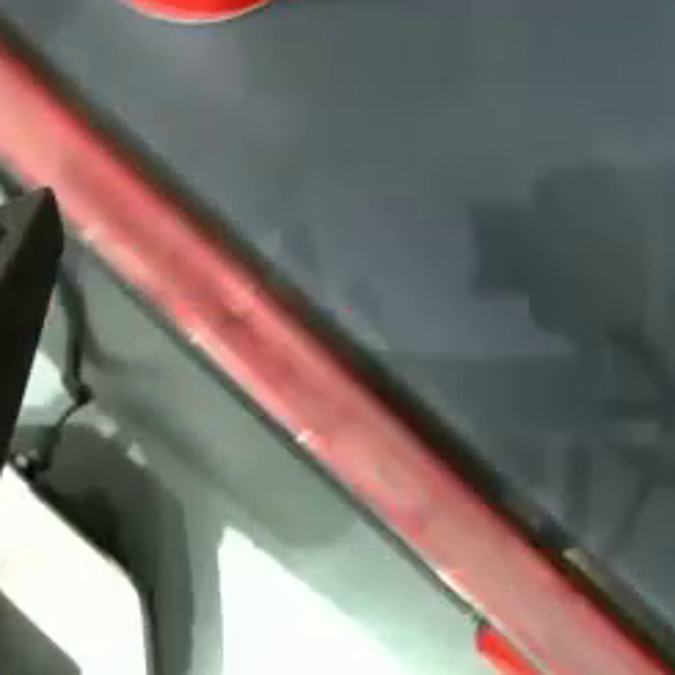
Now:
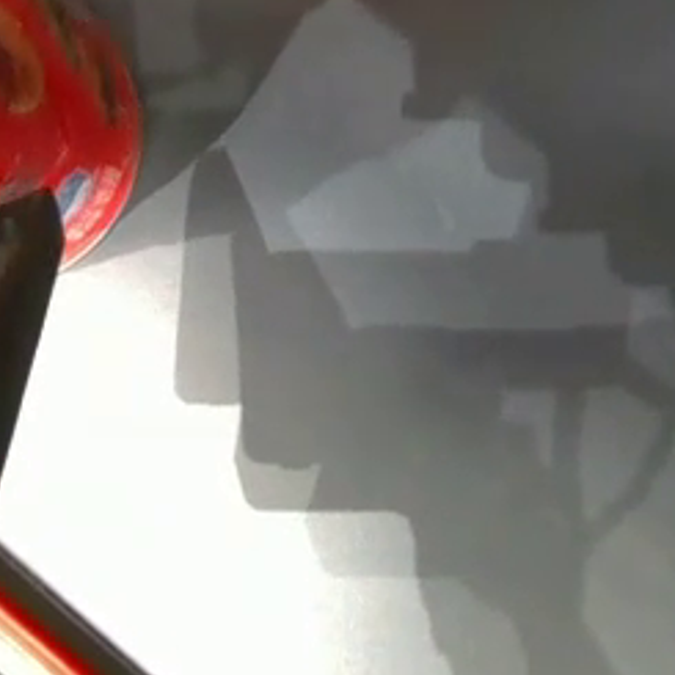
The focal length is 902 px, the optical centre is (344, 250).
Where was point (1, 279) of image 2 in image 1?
on the gripper
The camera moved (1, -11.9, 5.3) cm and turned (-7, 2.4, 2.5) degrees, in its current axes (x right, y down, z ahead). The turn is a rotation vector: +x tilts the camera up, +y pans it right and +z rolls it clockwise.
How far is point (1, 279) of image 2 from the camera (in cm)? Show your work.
Same point in image 1: it moves with the camera, so can't triangulate
Depth ≈ 10.4 cm
